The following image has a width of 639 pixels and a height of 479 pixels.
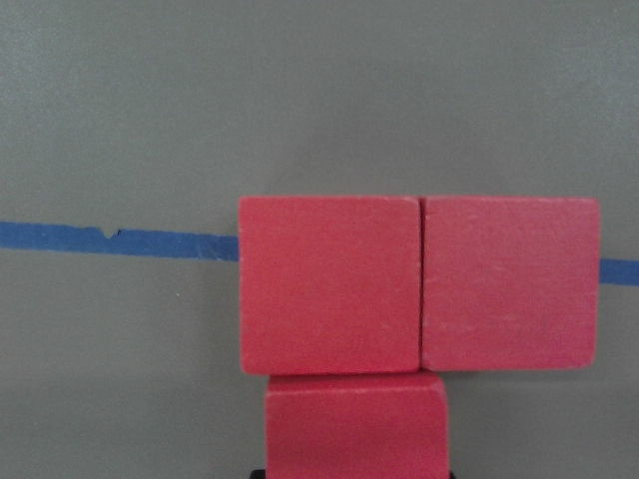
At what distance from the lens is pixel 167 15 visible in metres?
0.172

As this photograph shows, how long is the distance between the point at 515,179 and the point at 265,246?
0.108 m

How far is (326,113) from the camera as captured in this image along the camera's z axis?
0.177m

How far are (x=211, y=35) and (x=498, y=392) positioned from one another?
17.7 cm

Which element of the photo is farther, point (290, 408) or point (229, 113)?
point (229, 113)

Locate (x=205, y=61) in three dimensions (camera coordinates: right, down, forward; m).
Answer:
(-0.043, -0.067, 0.173)

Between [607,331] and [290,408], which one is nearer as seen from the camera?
[290,408]

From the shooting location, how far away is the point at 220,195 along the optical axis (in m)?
0.176

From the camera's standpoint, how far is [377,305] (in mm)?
132

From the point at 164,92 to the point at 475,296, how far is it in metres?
0.132

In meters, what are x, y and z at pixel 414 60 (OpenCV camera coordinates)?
(0.036, -0.069, 0.177)

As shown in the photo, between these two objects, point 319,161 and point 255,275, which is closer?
point 255,275

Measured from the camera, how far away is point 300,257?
0.426 ft

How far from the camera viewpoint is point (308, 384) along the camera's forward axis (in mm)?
131

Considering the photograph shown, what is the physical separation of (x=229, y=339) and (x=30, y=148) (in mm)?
103

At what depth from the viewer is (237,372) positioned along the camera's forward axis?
0.179 metres

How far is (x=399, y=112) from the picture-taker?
0.583ft

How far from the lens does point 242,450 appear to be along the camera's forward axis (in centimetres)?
18.1

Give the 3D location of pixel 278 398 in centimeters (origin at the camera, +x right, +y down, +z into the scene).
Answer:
(-1.1, 4.4, 12.8)

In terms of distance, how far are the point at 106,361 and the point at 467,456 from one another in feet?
0.479

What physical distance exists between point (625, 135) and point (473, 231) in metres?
0.100
